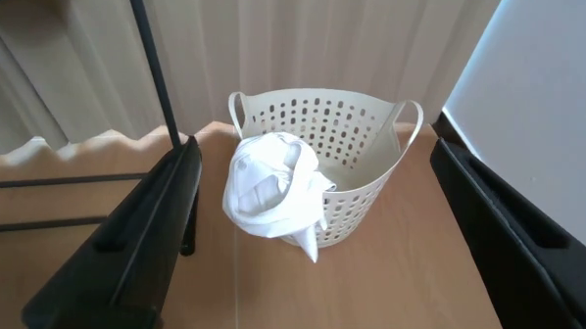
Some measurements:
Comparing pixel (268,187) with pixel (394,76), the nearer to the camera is pixel (268,187).
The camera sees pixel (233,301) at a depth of 81.1 cm.
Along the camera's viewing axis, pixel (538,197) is 90.1 cm out.
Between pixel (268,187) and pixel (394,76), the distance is 72.2 cm.
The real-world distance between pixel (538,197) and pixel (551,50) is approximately 40.3 cm.
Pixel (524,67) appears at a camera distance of 91.6 cm.
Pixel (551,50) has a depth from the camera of 83.4 cm.
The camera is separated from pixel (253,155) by 67.4 cm.
